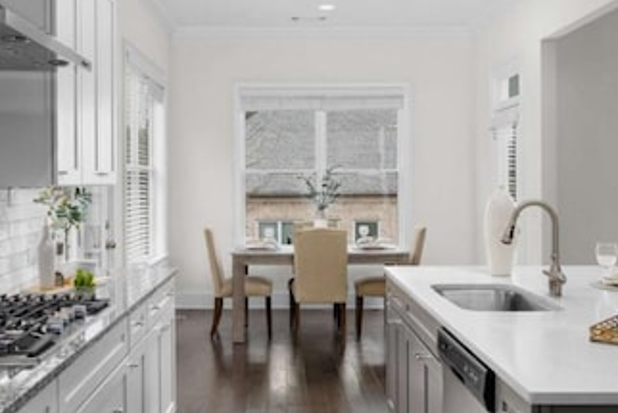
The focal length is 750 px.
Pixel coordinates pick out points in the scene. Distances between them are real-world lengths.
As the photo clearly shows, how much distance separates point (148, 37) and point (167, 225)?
79.5 inches

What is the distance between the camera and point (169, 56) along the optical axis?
763cm

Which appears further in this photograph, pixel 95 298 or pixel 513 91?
pixel 513 91

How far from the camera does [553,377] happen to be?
1.82 metres

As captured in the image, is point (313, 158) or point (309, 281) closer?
point (309, 281)

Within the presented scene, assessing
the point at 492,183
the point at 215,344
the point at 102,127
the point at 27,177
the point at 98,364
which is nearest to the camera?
the point at 98,364

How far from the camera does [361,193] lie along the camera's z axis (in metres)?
7.94

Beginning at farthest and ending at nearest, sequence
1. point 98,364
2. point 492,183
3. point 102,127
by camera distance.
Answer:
point 492,183
point 102,127
point 98,364

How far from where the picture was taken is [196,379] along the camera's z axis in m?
5.07

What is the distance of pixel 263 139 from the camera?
310 inches

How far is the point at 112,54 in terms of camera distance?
3.78 m

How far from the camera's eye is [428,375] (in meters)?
2.90

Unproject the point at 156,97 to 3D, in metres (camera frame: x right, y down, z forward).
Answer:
(-1.46, -1.04, 7.08)

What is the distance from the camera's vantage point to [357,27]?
767 cm

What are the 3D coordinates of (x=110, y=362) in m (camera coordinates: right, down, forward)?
(-0.67, 0.52, 2.49)

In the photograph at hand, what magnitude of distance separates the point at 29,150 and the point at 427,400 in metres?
1.78

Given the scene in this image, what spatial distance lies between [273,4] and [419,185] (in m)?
2.44

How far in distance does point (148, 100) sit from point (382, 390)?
3.56 metres

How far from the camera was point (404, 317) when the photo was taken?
350 centimetres

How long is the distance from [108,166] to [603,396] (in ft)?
8.66

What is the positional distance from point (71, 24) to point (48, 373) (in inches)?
66.5

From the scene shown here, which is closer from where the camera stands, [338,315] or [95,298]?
[95,298]

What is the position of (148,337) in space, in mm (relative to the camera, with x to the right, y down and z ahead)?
(-696, 564, 3227)
